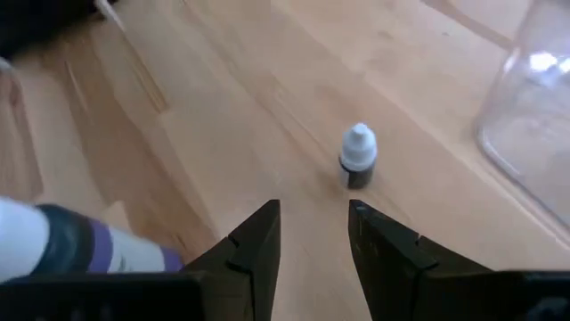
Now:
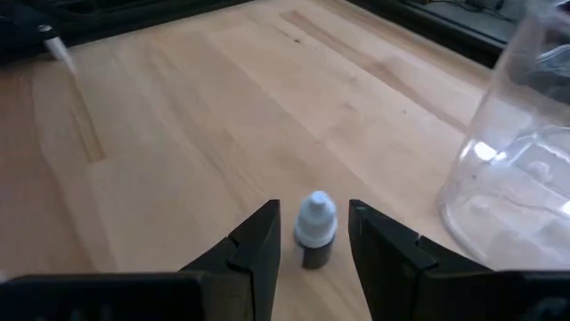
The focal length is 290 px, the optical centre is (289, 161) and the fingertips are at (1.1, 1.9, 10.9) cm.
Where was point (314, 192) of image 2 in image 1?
[356, 124]
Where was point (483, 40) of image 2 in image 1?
out of view
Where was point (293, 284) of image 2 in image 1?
[340, 201]
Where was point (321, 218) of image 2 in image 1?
[363, 147]
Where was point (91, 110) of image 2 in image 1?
[147, 64]
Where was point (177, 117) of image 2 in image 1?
[224, 64]
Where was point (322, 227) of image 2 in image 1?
[363, 154]
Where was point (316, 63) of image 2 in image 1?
out of view
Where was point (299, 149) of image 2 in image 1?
[340, 85]
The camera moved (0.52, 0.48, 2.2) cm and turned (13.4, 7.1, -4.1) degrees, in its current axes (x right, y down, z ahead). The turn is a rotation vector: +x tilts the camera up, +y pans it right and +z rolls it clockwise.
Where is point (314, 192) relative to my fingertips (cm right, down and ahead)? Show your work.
In image 1: (356, 124)
Lens distortion: small
With the camera's turn undone = (356, 124) rotated by (-13.4, -7.1, 4.1) degrees = (319, 196)
Parallax in x = 319 - 314 = 5 px, too small to triangulate
Estimated depth ~ 11.1 cm
Right of the camera = (x - centre x) * depth / focal length = (314 - 289) * 11.1 / 290 = 1.0 cm
Down from the camera = (y - centre y) * depth / focal length = (192 - 161) * 11.1 / 290 = 1.2 cm
Offset = (right, down, depth) - fingertips = (1.0, 1.2, 11.1) - (1.1, 1.9, 10.9) = (-0.1, -0.7, 0.2) cm
Would closing now pinch that exact spot? yes
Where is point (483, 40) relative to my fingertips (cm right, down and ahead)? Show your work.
In image 1: out of view, so can't triangulate
Estimated depth ~ 26.2 cm
Right of the camera ~ 17.8 cm
Down from the camera ~ -11.1 cm
Offset = (right, down, depth) - fingertips = (17.8, -11.1, 26.2) - (1.1, 1.9, 10.9) = (16.7, -13.0, 15.3) cm
Would closing now pinch that exact spot? no
